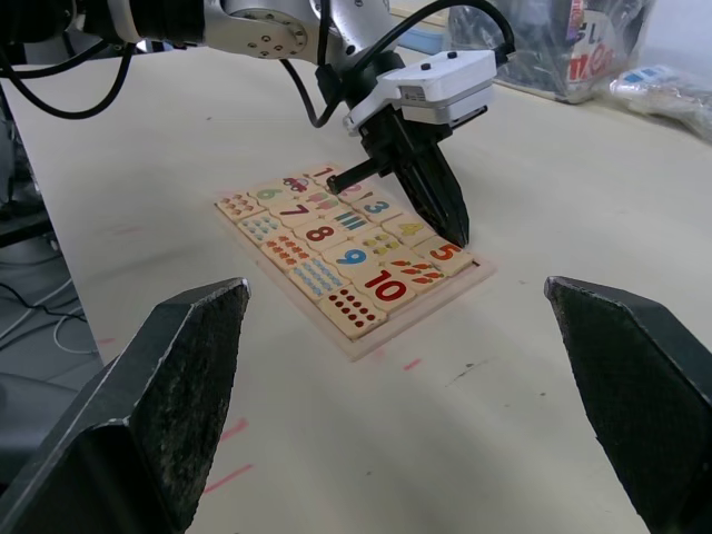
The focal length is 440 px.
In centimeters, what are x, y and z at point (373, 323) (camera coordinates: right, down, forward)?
(1.0, 3.4, 25.6)

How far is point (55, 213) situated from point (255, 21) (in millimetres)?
223

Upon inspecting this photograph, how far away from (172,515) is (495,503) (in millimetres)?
159

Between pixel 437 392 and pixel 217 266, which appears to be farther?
pixel 217 266

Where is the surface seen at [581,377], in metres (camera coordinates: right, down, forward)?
(0.046, 0.023, 0.089)

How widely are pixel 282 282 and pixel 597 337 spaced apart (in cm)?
22.3

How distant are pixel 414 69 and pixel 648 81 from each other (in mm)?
433

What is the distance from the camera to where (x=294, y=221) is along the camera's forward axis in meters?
0.335

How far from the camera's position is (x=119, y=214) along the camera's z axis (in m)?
0.346

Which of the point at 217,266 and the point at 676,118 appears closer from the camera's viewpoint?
the point at 217,266

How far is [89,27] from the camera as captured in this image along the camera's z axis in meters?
0.276

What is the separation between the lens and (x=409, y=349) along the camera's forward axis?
0.244 m

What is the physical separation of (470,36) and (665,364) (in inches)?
26.18

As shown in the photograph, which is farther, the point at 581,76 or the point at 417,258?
the point at 581,76

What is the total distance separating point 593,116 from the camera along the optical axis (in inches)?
20.92

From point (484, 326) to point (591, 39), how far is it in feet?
1.468

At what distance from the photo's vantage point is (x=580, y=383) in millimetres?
89

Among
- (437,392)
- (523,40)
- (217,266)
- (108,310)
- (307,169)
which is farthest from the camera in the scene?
(523,40)

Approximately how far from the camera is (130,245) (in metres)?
0.315

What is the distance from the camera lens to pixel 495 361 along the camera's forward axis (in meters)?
0.239

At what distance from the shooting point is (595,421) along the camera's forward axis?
0.083m

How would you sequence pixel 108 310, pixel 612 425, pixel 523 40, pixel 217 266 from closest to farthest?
pixel 612 425, pixel 108 310, pixel 217 266, pixel 523 40

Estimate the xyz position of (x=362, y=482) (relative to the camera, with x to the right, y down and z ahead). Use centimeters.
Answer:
(0.2, 9.4, 18.7)
